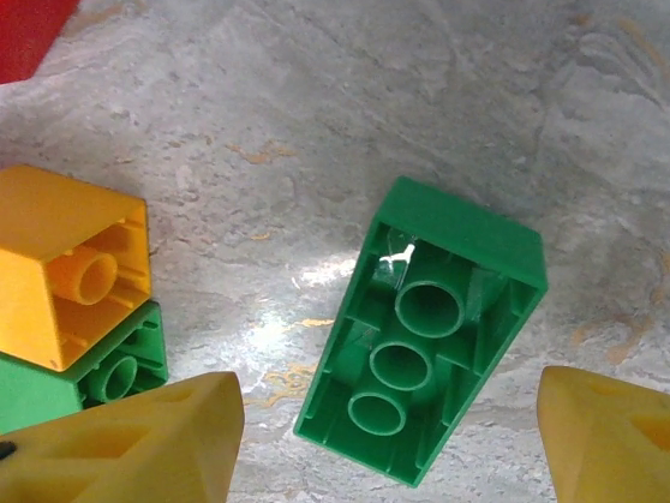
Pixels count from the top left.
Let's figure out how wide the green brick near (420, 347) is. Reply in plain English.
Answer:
The width across the green brick near (420, 347) works out to 31 millimeters.
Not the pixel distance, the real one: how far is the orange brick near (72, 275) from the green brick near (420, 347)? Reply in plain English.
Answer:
The distance from the orange brick near (72, 275) to the green brick near (420, 347) is 81 millimeters.
